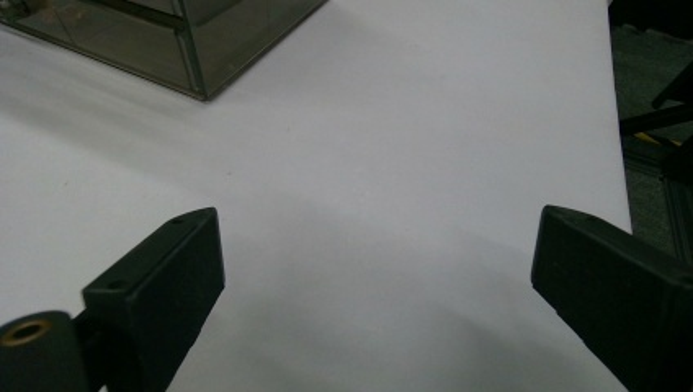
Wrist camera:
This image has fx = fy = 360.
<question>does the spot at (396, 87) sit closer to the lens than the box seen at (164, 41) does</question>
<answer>no</answer>
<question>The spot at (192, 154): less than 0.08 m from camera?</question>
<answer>no</answer>
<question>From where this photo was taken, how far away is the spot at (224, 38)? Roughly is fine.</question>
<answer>around 0.16 m</answer>
